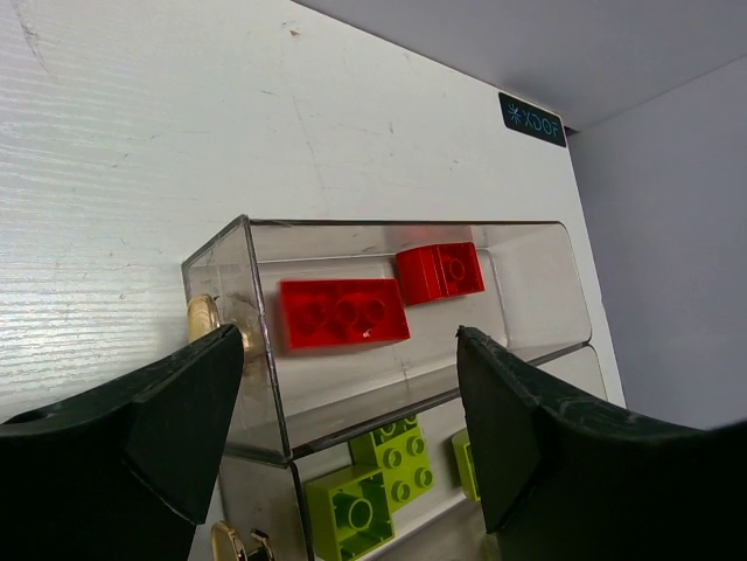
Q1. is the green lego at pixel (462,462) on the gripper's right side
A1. Yes

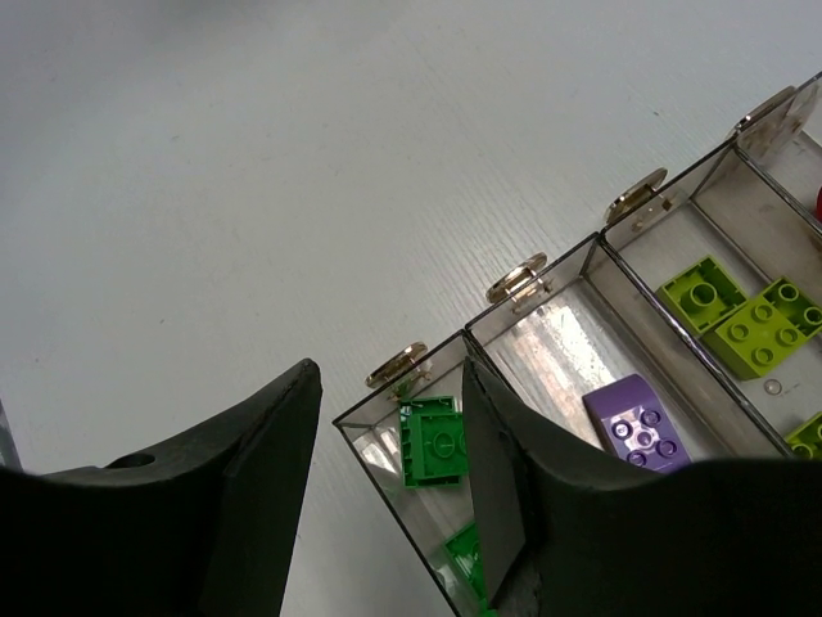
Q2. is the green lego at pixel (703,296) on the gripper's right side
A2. Yes

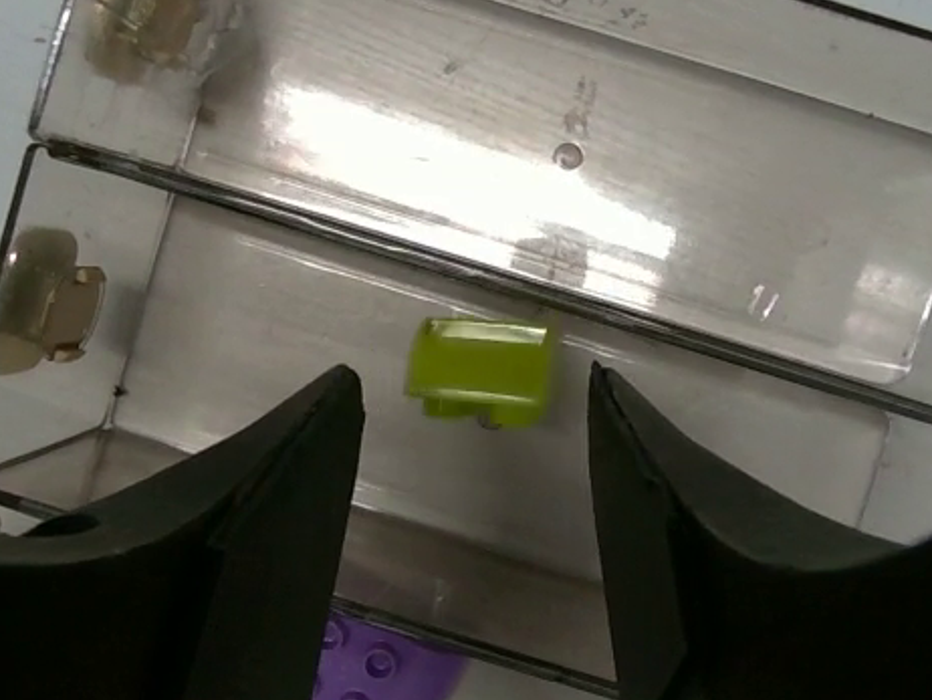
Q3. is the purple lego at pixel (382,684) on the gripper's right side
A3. No

